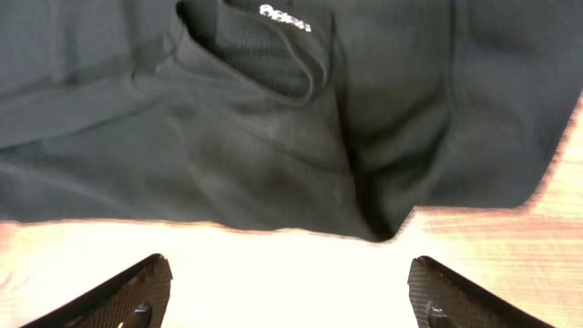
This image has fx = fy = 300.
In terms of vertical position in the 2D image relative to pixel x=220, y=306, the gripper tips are further up.
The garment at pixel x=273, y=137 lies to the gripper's left.
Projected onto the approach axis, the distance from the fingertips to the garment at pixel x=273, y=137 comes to 0.112 meters.
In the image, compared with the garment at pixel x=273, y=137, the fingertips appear lower.
